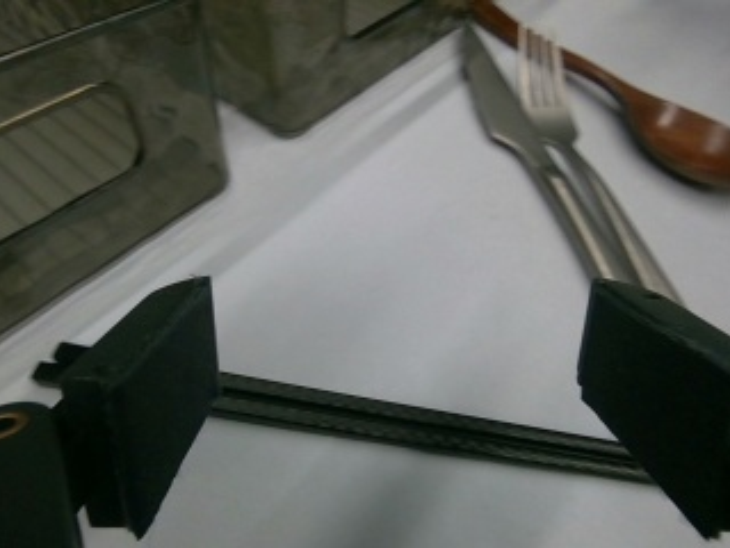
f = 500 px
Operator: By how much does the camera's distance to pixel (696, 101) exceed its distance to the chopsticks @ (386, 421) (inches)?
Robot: 4 in
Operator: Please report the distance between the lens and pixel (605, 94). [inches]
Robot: 10 in
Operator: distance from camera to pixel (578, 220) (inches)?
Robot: 8 in
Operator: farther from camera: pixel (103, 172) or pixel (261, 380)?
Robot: Pixel (103, 172)
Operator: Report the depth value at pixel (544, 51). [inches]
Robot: 10 in
